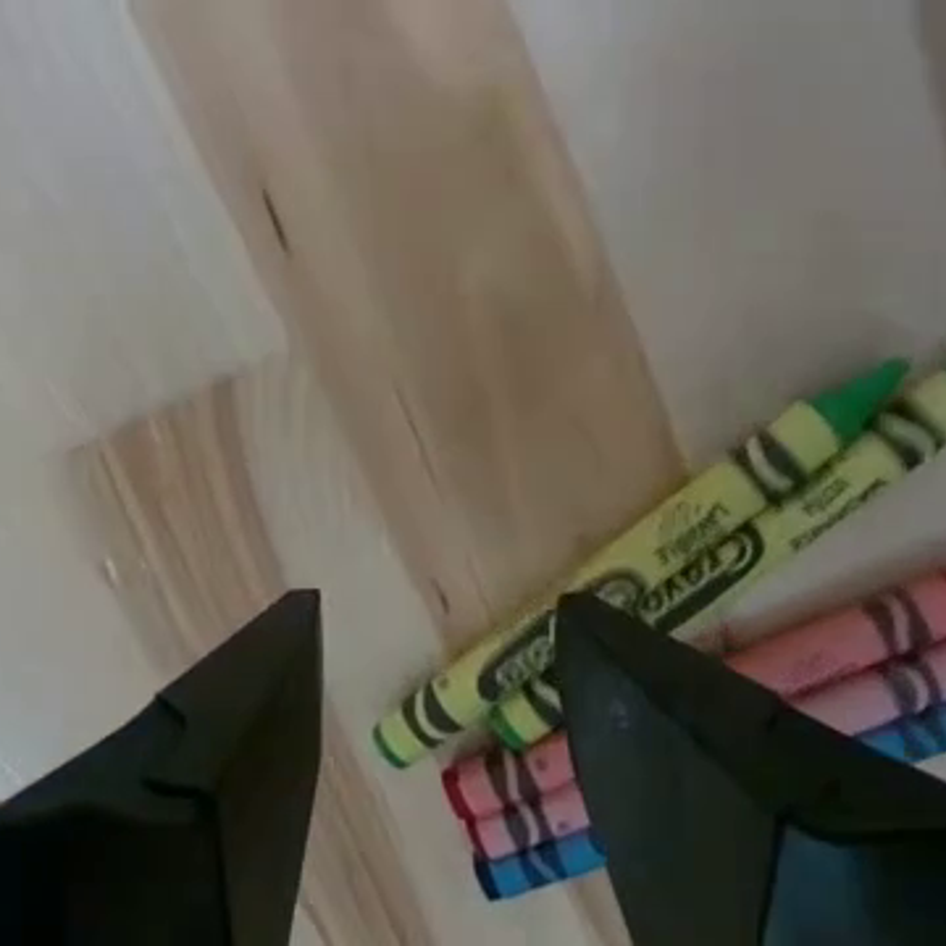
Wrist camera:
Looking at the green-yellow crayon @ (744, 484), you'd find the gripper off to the left in this shot.
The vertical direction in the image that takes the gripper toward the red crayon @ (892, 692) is down.
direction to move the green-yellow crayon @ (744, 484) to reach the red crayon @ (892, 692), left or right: right
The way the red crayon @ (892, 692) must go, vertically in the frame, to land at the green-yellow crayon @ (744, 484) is up.
